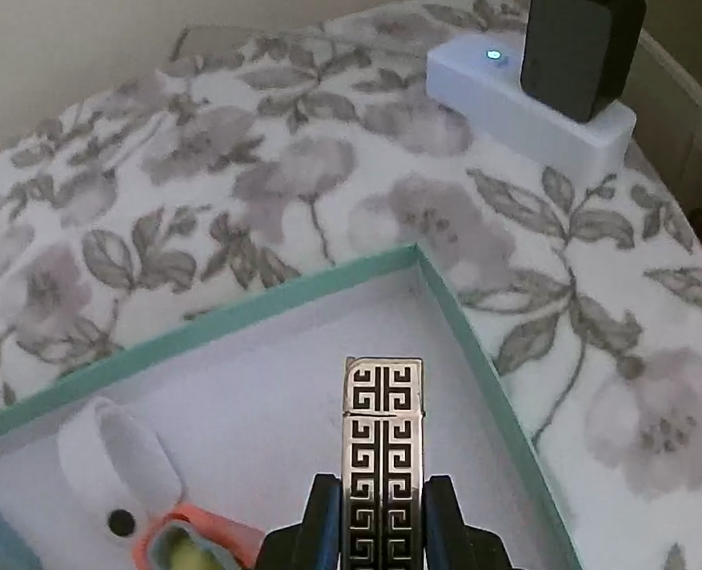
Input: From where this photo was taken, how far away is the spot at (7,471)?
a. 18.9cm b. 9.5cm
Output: a
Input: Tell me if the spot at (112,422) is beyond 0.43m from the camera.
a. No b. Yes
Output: a
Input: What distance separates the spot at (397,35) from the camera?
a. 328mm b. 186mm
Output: a
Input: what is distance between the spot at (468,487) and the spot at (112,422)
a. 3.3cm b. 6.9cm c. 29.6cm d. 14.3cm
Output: d
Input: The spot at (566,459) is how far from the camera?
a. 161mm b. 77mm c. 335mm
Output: a
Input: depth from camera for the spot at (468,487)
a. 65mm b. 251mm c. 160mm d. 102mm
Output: c
